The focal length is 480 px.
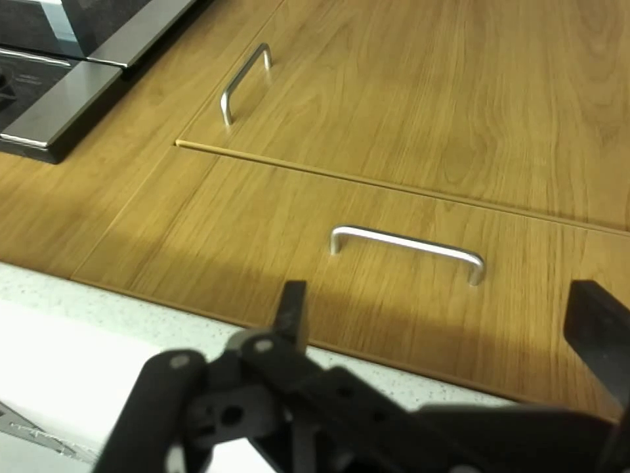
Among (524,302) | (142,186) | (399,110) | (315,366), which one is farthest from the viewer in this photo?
(399,110)

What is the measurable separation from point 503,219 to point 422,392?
164mm

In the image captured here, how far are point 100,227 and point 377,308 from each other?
0.223 metres

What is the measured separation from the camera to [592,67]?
0.512 meters

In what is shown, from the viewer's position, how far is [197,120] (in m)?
0.468

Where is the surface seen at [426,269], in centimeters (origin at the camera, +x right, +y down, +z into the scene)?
(8.1, 2.4, 34.5)

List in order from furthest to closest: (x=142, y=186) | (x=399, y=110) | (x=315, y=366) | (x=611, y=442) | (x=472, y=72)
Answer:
(x=472, y=72)
(x=399, y=110)
(x=142, y=186)
(x=315, y=366)
(x=611, y=442)

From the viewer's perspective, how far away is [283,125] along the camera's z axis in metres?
0.460

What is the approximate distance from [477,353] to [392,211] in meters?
0.132

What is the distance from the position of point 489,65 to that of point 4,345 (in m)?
0.527

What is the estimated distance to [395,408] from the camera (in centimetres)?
8.8

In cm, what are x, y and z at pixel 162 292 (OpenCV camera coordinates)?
(-10.5, 3.9, 34.0)

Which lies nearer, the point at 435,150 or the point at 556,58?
the point at 435,150

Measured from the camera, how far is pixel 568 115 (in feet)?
1.511

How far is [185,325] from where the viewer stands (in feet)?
1.013

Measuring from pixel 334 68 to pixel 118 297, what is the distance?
13.10 inches

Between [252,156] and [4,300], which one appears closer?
[4,300]

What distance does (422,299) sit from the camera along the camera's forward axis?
1.075ft

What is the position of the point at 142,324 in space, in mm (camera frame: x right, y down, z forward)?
(-109, 55, 310)

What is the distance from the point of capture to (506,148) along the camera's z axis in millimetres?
431

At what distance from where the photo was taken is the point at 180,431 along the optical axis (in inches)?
3.60

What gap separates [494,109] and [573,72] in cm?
12.0

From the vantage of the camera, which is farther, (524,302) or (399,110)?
(399,110)
